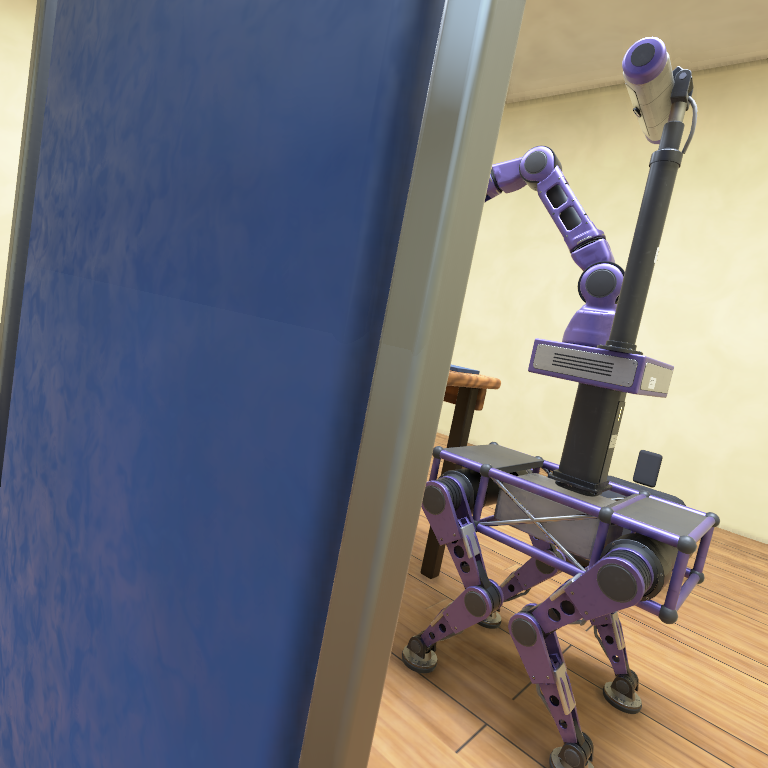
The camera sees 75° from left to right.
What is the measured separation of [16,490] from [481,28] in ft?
2.005

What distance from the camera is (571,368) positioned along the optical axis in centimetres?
108.7

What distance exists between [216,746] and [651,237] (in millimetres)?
1085

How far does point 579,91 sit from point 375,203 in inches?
183.23

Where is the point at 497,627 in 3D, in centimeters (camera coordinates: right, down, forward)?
(35.0, 75.0, 153.8)

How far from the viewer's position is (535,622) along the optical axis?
41.50 inches

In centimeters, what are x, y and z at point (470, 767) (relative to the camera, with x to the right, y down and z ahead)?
(17.5, 77.5, 100.9)

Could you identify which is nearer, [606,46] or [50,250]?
[50,250]

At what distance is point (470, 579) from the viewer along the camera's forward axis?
1171 mm

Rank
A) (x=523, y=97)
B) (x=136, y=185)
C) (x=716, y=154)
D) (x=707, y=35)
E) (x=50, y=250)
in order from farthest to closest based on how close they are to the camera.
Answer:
(x=523, y=97) > (x=716, y=154) > (x=707, y=35) > (x=50, y=250) > (x=136, y=185)

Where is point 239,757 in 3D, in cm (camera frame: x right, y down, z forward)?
(-7.3, 19.0, 25.4)

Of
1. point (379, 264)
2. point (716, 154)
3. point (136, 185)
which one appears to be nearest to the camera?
point (379, 264)

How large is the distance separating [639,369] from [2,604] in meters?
1.070

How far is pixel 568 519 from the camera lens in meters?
1.091

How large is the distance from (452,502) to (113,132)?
1.004m

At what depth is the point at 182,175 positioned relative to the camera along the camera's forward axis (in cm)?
32.4

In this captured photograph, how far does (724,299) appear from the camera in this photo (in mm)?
3276

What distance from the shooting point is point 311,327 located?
23.3cm

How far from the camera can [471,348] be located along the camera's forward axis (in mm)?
4510

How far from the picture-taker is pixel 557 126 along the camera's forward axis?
4.082m

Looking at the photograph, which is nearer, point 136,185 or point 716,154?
point 136,185

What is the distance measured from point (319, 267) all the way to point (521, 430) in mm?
4121

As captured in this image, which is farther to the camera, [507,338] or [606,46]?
[507,338]
